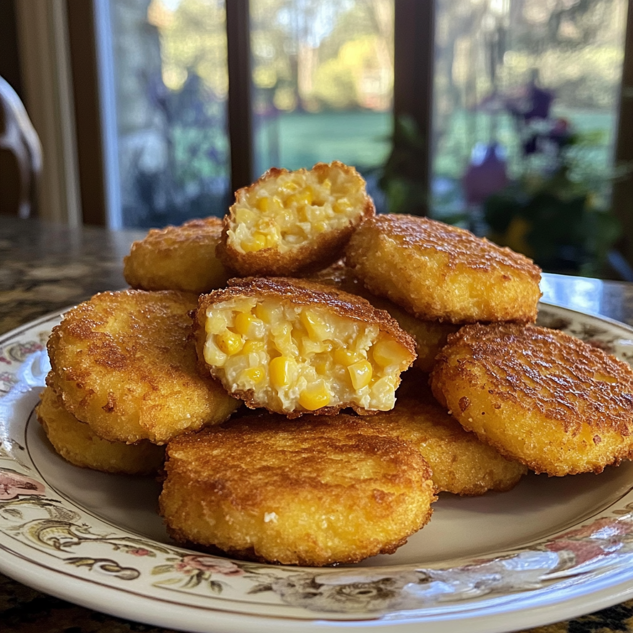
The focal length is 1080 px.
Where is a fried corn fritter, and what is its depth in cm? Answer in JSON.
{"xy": [295, 490], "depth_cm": 29.2}
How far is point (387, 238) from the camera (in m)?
0.370
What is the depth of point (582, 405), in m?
0.341
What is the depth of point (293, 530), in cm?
28.6
